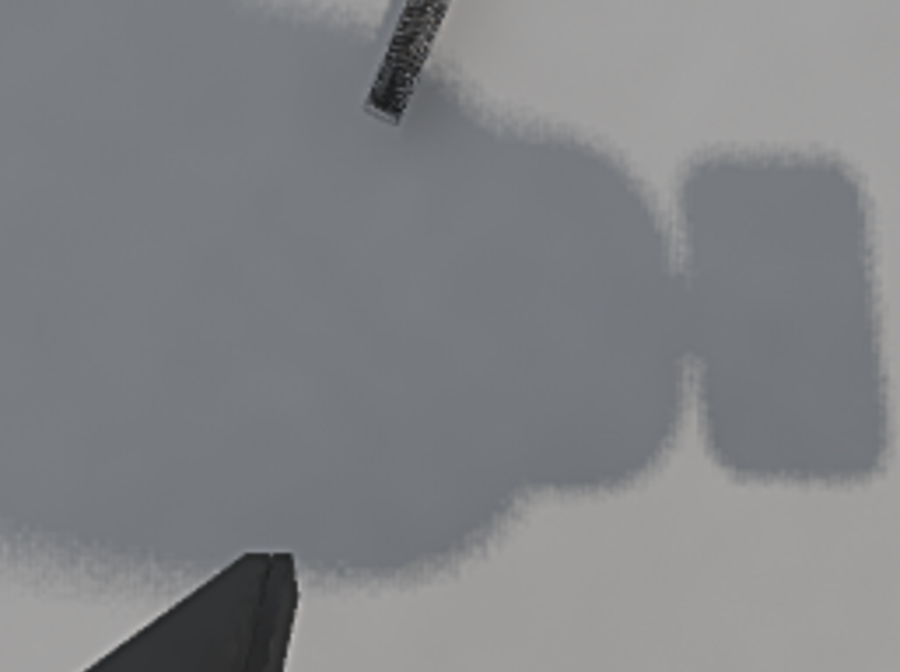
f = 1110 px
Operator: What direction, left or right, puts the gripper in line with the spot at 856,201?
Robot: It's right for the spot at 856,201.
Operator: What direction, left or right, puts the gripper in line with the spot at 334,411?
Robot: It's left for the spot at 334,411.
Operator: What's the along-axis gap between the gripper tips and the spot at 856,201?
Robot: Approximately 6.0 centimetres.
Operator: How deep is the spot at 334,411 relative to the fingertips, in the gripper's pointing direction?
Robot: 4.6 centimetres forward.
